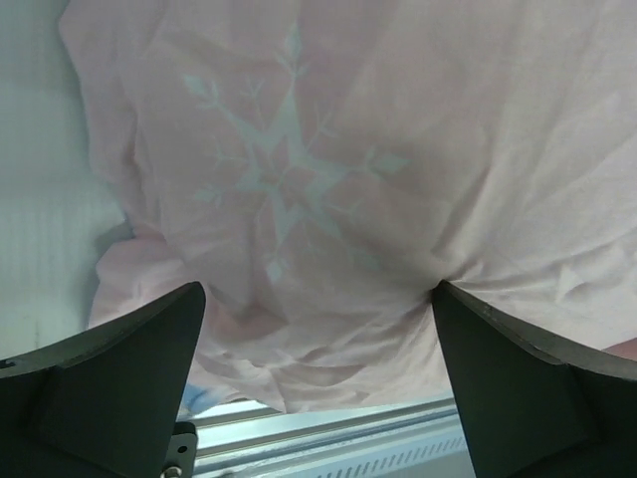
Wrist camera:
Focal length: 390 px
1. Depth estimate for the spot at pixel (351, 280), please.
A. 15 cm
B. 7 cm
A. 15 cm
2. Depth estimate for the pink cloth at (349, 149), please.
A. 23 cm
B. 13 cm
B. 13 cm
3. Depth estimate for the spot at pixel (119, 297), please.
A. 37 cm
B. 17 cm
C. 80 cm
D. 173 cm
B. 17 cm
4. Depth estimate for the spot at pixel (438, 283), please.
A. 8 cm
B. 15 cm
B. 15 cm
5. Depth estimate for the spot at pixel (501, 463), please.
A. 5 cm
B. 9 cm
B. 9 cm
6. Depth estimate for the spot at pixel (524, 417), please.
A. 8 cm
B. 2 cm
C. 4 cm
A. 8 cm
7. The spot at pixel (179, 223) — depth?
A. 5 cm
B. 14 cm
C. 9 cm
B. 14 cm
